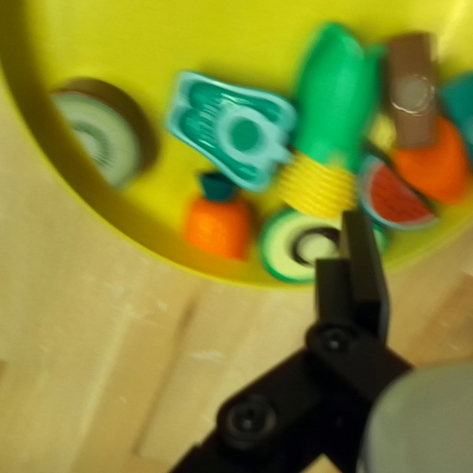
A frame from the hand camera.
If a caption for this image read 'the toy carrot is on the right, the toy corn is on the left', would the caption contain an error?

Yes.

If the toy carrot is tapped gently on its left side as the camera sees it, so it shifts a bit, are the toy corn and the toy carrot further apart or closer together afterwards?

Closer together.

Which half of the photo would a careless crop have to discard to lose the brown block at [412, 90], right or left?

Right.

